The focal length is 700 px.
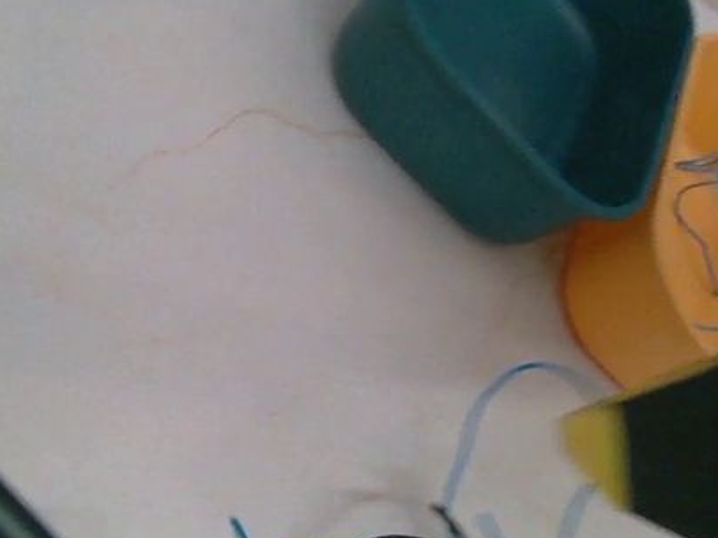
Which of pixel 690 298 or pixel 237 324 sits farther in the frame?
pixel 690 298

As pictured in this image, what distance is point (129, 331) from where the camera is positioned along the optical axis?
0.762 feet

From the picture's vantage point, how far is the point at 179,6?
0.964 feet

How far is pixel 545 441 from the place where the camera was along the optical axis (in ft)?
1.099

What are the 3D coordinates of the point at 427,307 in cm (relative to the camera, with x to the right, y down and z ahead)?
(3.0, 1.8, 31.9)

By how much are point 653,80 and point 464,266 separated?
16.9 cm

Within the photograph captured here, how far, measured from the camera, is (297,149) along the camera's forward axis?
30.5 centimetres

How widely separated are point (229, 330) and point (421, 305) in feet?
0.324

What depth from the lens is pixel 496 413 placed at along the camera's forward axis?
1.055 feet

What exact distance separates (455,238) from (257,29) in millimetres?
134

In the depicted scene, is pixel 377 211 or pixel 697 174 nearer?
pixel 377 211

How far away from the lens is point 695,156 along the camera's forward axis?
20.03 inches

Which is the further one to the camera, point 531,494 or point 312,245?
point 531,494

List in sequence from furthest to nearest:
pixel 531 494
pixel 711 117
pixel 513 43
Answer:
1. pixel 711 117
2. pixel 513 43
3. pixel 531 494

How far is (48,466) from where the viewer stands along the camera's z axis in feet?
0.662

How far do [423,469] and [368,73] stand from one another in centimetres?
16.9

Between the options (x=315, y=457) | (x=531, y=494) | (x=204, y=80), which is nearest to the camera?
(x=315, y=457)

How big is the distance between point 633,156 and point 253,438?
0.239 metres

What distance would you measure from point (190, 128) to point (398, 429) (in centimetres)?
14.8

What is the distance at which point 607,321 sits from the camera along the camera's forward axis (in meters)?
0.351

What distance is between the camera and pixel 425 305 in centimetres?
31.8

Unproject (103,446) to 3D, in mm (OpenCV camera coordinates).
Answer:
(-82, 57, 214)

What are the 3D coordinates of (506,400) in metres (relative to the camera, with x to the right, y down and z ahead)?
(0.069, 0.062, 0.328)
